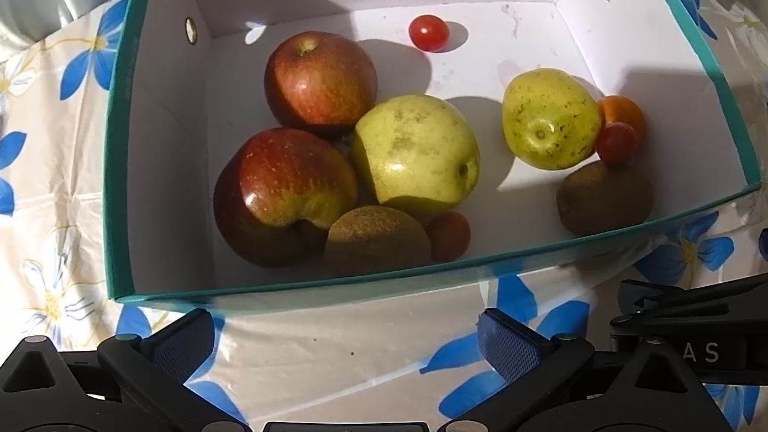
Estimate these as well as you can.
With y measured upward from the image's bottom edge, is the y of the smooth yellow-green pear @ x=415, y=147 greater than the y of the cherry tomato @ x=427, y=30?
No.
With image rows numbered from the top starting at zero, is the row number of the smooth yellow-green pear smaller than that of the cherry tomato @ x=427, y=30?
No.
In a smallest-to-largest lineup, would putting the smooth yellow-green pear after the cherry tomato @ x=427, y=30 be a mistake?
No.
